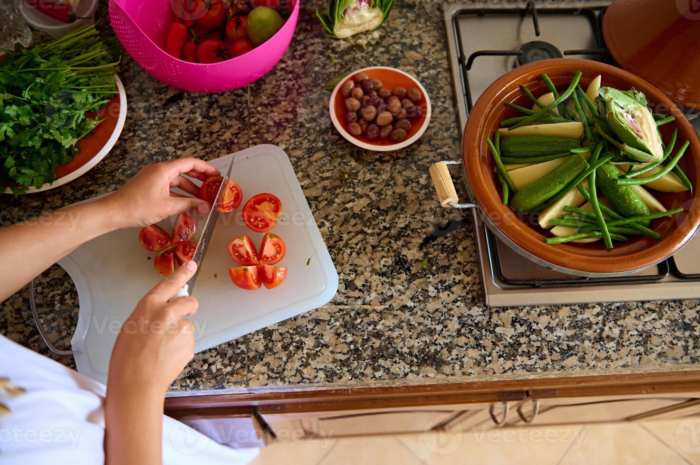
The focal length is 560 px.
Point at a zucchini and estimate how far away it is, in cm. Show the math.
Position in the image: (548, 184)
Endpoints: (513, 209), (585, 159)
Apparent size = sqrt((585 - 513)^2 + (209 - 159)^2) = 88 px
Actual size: about 10.6 cm
Distance = focal length * actual size / apparent size = 560 * 10.6 / 88 = 67.5 cm
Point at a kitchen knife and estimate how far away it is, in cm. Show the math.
Position in the image: (207, 233)
Endpoints: (183, 296), (235, 154)
Apparent size = sqrt((235 - 183)^2 + (296 - 154)^2) = 151 px
Actual size: about 20.6 cm
Distance = focal length * actual size / apparent size = 560 * 20.6 / 151 = 76.4 cm
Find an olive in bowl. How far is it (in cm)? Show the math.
Position in the image: (380, 108)
Endpoints: (330, 103), (430, 114)
Apparent size = sqrt((430 - 330)^2 + (114 - 103)^2) = 101 px
Actual size: about 15.1 cm
Distance = focal length * actual size / apparent size = 560 * 15.1 / 101 = 83.7 cm
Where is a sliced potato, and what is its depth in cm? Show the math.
Position in the image: (547, 130)
Endpoints: (498, 131), (582, 128)
Apparent size = sqrt((582 - 498)^2 + (131 - 128)^2) = 84 px
Actual size: about 10.6 cm
Distance = focal length * actual size / apparent size = 560 * 10.6 / 84 = 70.7 cm
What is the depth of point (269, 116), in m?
0.885
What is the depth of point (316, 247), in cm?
79.4
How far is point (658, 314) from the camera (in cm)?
75.1
